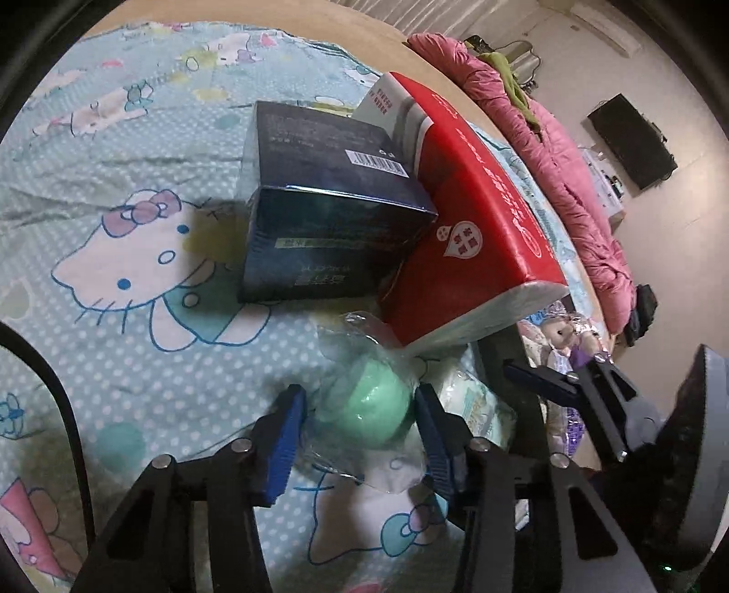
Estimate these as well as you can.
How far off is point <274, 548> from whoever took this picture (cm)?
8.5 cm
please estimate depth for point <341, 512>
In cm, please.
10.7 cm
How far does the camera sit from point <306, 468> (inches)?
4.3 in
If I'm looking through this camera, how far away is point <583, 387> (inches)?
5.0 in
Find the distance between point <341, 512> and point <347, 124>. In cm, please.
18.5 cm
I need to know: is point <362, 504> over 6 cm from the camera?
Yep
